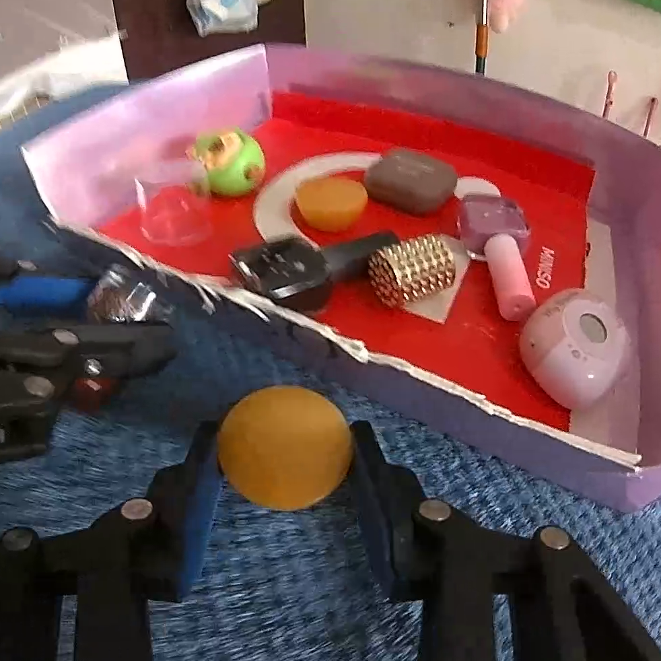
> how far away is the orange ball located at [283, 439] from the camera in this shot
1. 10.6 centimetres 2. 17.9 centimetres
1. 10.6 centimetres
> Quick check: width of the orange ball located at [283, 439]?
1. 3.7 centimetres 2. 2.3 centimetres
1. 3.7 centimetres
